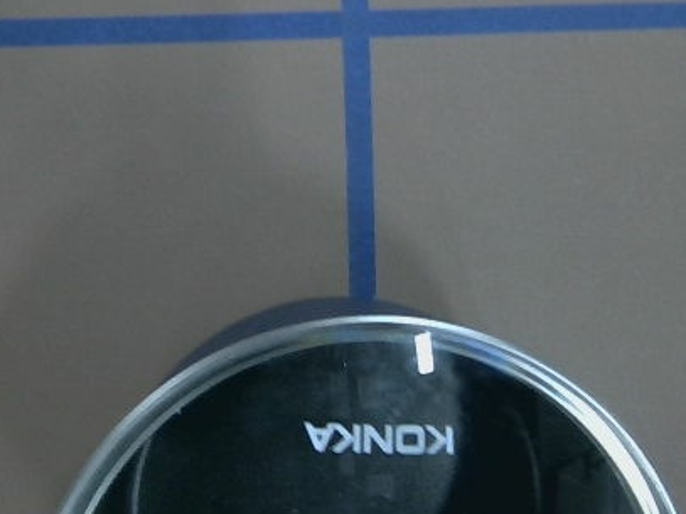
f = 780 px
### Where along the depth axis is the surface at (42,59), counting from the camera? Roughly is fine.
~275 millimeters

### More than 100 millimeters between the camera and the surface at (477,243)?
yep

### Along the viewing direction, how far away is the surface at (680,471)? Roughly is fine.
~316 millimeters

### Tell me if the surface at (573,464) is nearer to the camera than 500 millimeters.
yep

